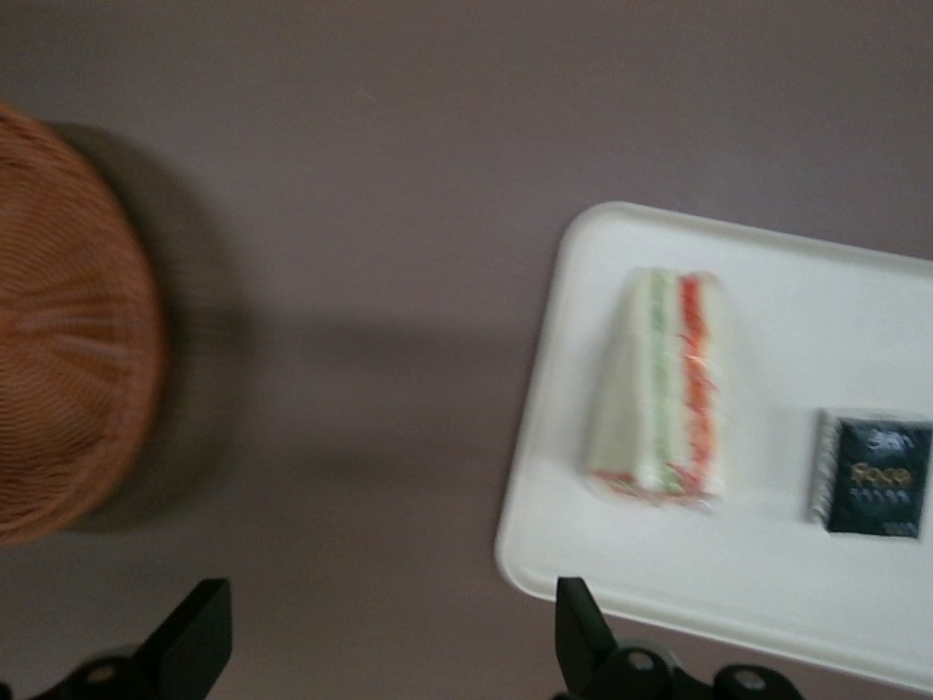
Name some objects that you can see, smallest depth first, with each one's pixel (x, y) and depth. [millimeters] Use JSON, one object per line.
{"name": "wrapped sandwich", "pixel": [658, 422], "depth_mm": 339}
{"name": "black packet", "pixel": [872, 468], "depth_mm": 348}
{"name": "white tray", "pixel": [820, 324], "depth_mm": 357}
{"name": "brown wicker basket", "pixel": [82, 340], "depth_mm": 388}

